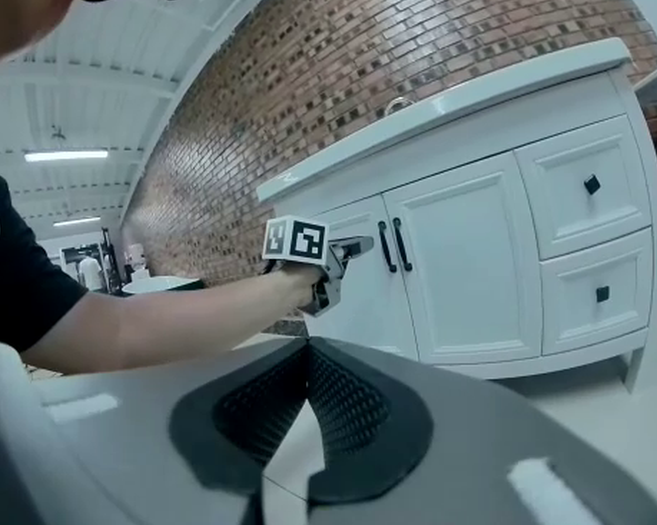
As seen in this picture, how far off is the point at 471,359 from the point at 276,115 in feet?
4.65

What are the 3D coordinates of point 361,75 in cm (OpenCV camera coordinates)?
(17.3, -86.1, 78.7)

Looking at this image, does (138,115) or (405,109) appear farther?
(138,115)

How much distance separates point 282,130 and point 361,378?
1.32 metres

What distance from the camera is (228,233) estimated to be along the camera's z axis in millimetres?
1600

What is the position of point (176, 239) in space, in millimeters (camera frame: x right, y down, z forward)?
(-1740, -226, 2139)

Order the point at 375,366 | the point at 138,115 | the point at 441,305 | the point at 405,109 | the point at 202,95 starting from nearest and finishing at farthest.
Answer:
the point at 375,366 → the point at 405,109 → the point at 441,305 → the point at 202,95 → the point at 138,115

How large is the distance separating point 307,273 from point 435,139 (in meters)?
0.38

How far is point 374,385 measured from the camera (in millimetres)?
73

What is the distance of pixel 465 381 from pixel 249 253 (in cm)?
157.8

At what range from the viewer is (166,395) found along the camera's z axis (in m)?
0.05

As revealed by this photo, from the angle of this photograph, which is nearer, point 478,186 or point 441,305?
point 478,186

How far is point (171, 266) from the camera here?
2383 mm

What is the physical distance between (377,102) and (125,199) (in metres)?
4.83

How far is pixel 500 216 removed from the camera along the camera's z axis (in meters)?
0.37

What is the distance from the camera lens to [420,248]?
46.7 cm

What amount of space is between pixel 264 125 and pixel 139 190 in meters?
3.06

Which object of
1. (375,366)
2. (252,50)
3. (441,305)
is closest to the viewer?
(375,366)

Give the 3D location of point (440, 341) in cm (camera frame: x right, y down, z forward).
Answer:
(26.7, 19.2, 49.0)

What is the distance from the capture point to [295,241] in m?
0.30

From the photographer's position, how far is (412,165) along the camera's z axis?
0.43m

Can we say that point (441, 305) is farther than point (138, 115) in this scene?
No

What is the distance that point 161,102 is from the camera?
66.87 inches
